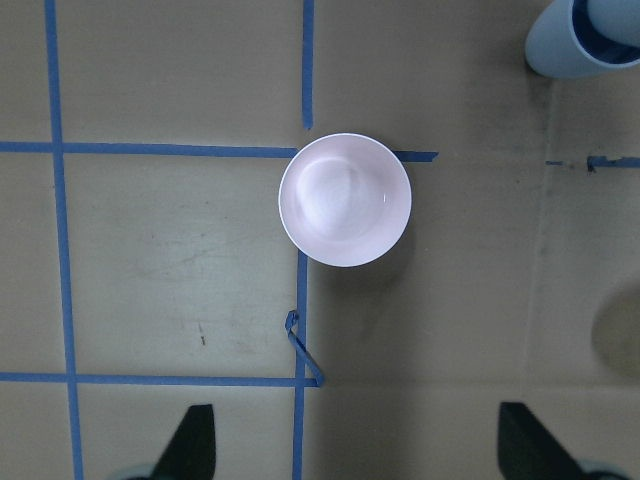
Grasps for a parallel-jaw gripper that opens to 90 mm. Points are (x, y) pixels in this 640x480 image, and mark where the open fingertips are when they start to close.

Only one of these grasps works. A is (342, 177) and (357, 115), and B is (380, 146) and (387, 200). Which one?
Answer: A

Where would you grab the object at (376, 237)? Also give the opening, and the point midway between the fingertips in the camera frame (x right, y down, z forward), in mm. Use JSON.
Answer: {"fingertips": [[361, 187], [407, 159]], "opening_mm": 50, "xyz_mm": [56, -62, 437]}

